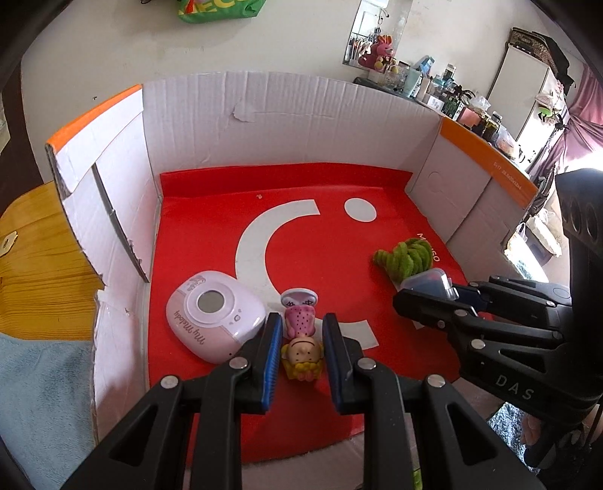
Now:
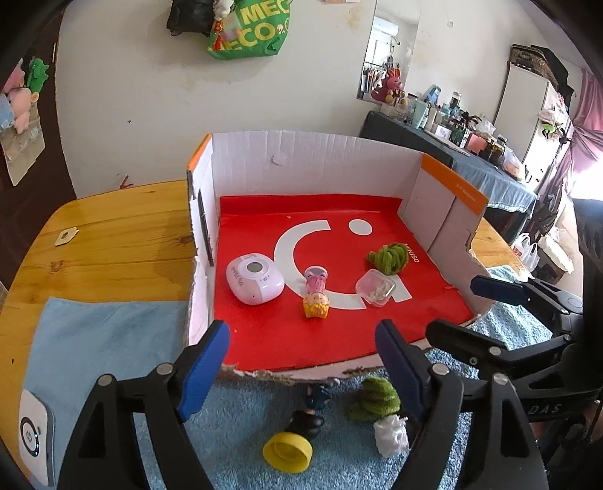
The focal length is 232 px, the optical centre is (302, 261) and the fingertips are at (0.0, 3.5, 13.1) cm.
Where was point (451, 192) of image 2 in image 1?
[484, 171]
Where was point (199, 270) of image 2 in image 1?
[103, 313]
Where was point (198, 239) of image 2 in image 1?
[103, 258]
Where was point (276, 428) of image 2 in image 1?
out of view
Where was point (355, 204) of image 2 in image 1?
[352, 177]
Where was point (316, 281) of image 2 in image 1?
[299, 315]
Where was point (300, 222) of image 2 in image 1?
[277, 204]
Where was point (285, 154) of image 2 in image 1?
[252, 105]
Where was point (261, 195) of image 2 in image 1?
[219, 166]
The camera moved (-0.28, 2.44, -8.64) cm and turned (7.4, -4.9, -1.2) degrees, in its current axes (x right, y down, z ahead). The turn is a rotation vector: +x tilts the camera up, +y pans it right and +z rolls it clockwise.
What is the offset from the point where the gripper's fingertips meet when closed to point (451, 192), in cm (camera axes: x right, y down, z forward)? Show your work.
Same point in image 1: (484, 171)
Lens distortion: too large to triangulate
Depth ≈ 22.8 cm
Right of the camera ≈ 18.0 cm
Down from the camera ≈ -8.3 cm
From the fingertips = (right, down, depth) - fingertips = (18.0, -8.3, 22.8) - (0.0, 3.5, 13.1) = (18.0, -11.8, 9.7) cm
Between the fingers? no
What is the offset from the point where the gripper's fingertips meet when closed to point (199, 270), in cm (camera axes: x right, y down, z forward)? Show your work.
Same point in image 1: (103, 313)
Lens distortion: too large to triangulate
Depth ≈ 16.4 cm
Right of the camera ≈ -7.8 cm
Down from the camera ≈ 0.7 cm
From the fingertips = (right, down, depth) - fingertips = (-7.8, 0.7, 16.4) - (0.0, 3.5, 13.1) = (-7.8, -2.8, 3.3) cm
Between the fingers? no
